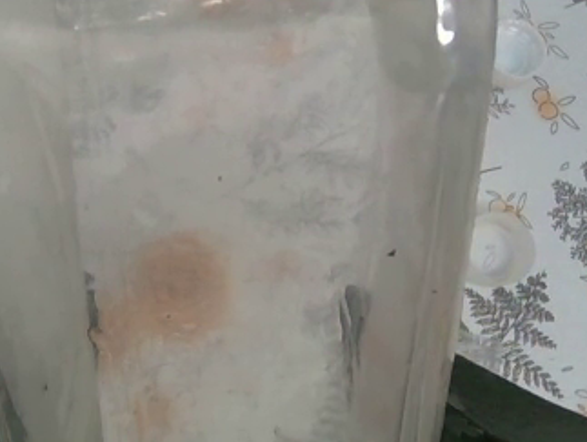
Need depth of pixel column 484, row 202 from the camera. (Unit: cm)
Roughly 33.8 cm from the viewpoint.
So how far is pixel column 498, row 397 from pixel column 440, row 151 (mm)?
I'd say 277 mm.
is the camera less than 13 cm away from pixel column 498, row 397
Yes
